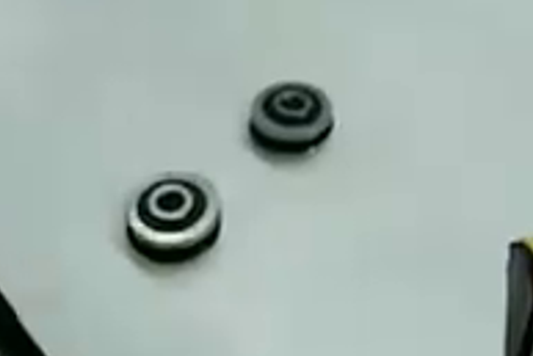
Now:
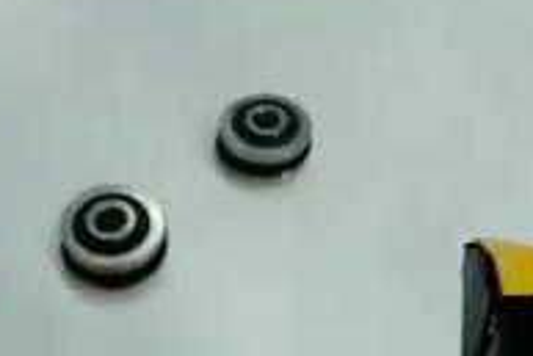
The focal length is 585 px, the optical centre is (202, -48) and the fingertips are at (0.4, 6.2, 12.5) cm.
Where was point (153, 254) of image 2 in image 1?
[209, 230]
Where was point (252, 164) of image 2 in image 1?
[283, 142]
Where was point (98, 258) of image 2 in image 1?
[160, 235]
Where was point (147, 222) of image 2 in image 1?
[203, 202]
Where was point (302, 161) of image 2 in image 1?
[326, 137]
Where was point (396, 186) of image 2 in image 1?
[413, 154]
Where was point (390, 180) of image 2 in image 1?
[408, 150]
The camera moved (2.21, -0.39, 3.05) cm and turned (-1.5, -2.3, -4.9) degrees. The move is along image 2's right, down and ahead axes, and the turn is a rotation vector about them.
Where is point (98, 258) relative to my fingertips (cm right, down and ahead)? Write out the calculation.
In image 1: (160, 235)
Lens distortion: too large to triangulate
Estimated depth ≈ 19.3 cm
Right of the camera ≈ -3.9 cm
Down from the camera ≈ 11.3 cm
Offset = (right, down, depth) − fingertips = (-3.9, 11.3, 19.3) − (0.4, 6.2, 12.5) = (-4.3, 5.1, 6.8) cm
Would the fingertips close on that exact spot? no
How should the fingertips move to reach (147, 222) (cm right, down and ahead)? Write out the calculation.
In image 1: (203, 202)
Lens distortion: noticeable, but triangulation still works here
Without the rotation = (203, 202) rotated by (1.5, 2.3, 4.9) degrees = (206, 184)
Shift in x = 206 − 147 = 59 px
Pixels from centre = 206 − 202 = 4 px
Depth = (focal length × move right − pixels from centre × move ahead) ÷ shift = (585 × 2.21 − 4 × 3.05) ÷ 59 = (1292.85 − 12.2) ÷ 59 = 1280.65 ÷ 59 = 21.7 cm
Right of the camera ≈ -2.2 cm
Down from the camera ≈ 10.9 cm
Offset = (right, down, depth) − fingertips = (-2.2, 10.9, 21.7) − (0.4, 6.2, 12.5) = (-2.6, 4.7, 9.2) cm
Would the fingertips close on that exact spot? no
